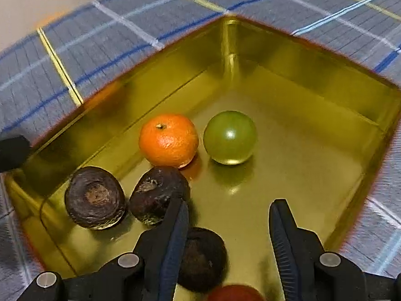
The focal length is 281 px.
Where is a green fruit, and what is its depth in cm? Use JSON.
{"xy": [230, 137], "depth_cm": 17.8}
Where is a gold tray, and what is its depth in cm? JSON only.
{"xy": [361, 81], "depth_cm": 19.8}
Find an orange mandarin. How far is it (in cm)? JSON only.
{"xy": [168, 141], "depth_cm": 17.6}
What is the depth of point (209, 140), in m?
0.183
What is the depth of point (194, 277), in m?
0.131
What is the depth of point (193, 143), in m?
0.185
